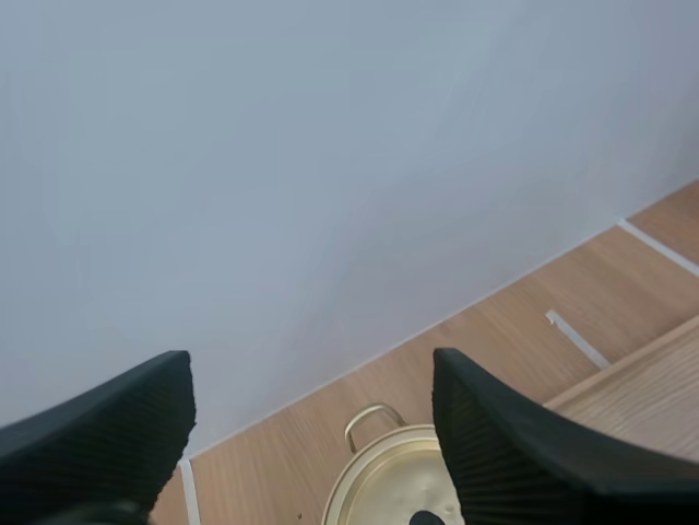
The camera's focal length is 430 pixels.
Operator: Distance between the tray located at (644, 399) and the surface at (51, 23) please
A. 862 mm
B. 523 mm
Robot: B. 523 mm
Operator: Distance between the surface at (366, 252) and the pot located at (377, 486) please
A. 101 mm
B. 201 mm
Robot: B. 201 mm
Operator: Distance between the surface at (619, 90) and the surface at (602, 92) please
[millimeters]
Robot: 23 mm
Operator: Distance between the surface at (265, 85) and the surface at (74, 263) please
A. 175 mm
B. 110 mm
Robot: A. 175 mm
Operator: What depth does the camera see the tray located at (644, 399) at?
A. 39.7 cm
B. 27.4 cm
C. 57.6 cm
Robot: A. 39.7 cm
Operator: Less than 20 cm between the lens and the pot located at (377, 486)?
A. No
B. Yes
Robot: A. No
